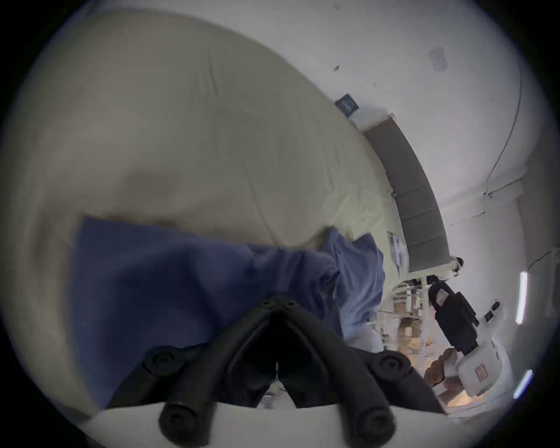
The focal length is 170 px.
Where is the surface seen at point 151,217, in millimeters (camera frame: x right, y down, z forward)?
(-92, -5, 95)

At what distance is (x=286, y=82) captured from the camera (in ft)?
1.230

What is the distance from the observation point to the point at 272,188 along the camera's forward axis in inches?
7.52

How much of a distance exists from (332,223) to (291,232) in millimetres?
111

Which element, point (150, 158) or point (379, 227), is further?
point (379, 227)

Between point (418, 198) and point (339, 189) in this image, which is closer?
point (339, 189)

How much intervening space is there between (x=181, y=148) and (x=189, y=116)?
0.049m

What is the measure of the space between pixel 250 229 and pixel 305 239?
3.20 inches

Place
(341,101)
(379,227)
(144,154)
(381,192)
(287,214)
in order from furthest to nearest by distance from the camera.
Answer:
(341,101) → (381,192) → (379,227) → (287,214) → (144,154)

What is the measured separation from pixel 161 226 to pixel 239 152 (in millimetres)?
116

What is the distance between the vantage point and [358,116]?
3.376 ft

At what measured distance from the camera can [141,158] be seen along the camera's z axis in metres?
0.096

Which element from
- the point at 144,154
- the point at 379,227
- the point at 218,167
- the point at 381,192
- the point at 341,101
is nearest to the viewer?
the point at 144,154

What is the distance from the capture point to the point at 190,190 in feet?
0.401

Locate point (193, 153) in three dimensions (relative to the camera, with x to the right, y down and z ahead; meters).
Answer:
(-0.081, -0.066, 0.131)

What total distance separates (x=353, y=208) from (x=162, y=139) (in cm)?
38.2

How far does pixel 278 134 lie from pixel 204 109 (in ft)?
0.396

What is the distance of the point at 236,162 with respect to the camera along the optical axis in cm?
16.4

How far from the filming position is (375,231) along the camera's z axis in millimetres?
467

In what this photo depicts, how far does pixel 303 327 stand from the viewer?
0.068m

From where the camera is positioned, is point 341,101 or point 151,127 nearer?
point 151,127

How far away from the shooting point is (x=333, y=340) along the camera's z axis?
0.058 metres

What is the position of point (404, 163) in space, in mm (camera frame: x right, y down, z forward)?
(822, -403, 844)
